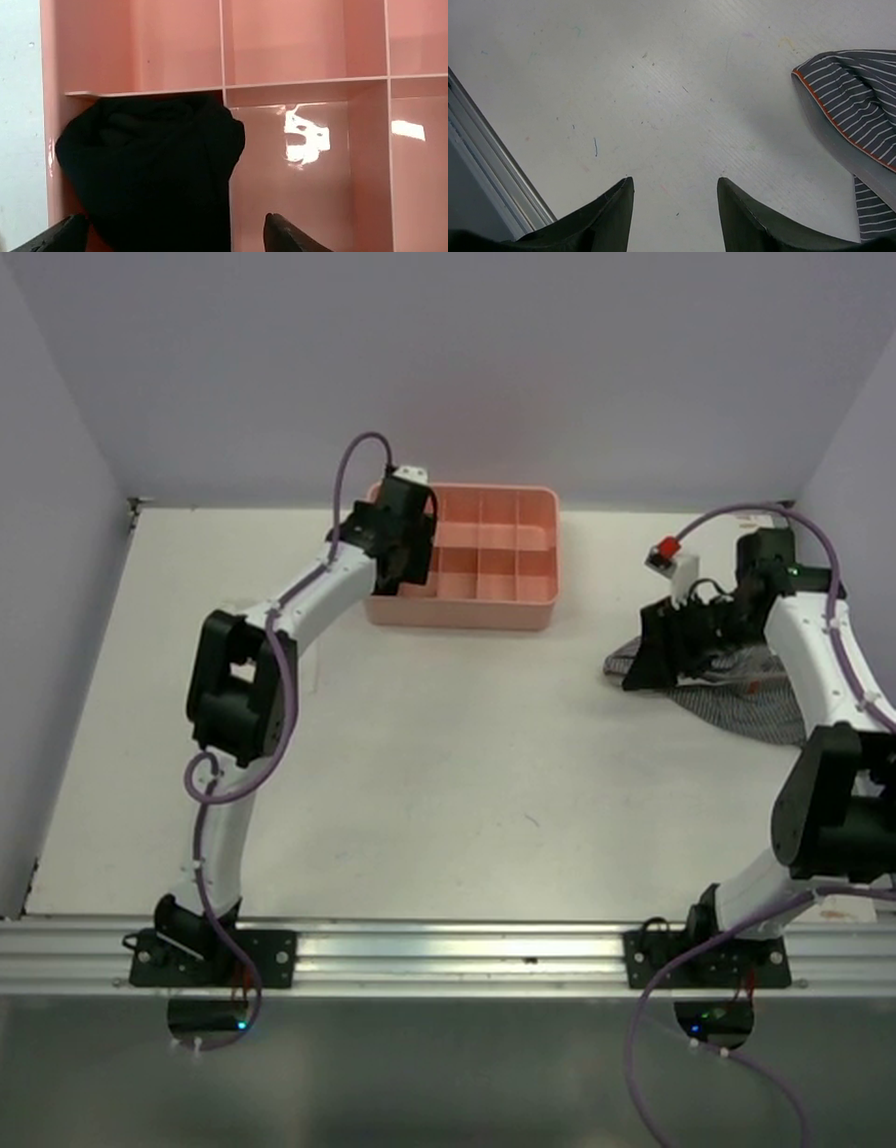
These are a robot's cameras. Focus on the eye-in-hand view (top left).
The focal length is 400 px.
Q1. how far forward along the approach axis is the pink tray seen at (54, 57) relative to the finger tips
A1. About 1.7 inches.

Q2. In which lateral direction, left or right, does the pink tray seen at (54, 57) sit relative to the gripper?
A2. Left, judging by the image.

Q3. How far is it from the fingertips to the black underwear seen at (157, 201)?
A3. Around 0.4 inches to the black underwear seen at (157, 201).

